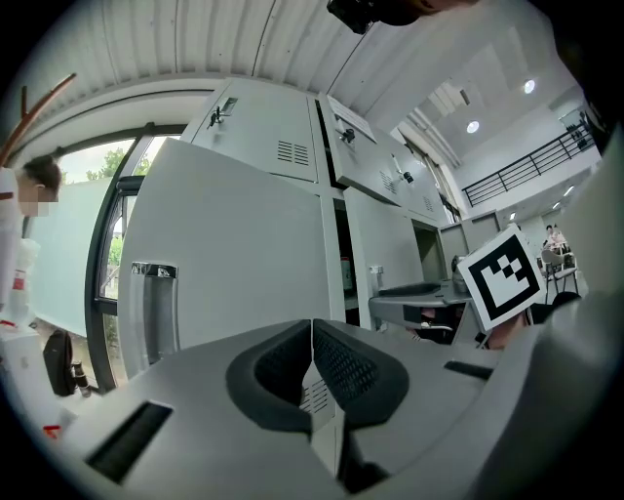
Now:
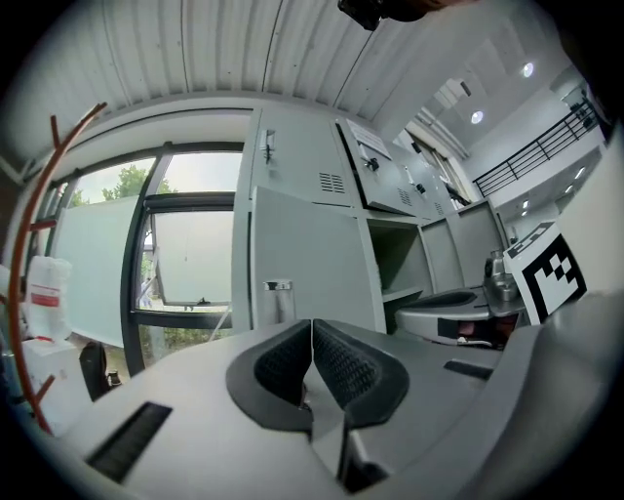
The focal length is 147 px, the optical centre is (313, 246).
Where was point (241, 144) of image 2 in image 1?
hidden
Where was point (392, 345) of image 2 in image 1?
on the gripper
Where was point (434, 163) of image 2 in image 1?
[425, 166]
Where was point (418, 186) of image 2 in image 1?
[405, 174]
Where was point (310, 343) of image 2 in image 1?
on the gripper
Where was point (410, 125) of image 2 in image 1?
[404, 127]
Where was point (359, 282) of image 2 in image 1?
[310, 280]
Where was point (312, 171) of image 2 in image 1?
[270, 138]
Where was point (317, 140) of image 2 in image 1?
[287, 110]
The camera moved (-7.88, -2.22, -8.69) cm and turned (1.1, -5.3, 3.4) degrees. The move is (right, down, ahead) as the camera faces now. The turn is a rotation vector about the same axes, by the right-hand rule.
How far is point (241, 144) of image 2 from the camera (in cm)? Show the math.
Match in image 1: hidden, so can't triangulate
Estimated depth ≈ 124.2 cm
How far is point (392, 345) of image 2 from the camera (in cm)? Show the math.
Match in image 1: it moves with the camera, so can't triangulate
Estimated depth ≈ 6.5 cm
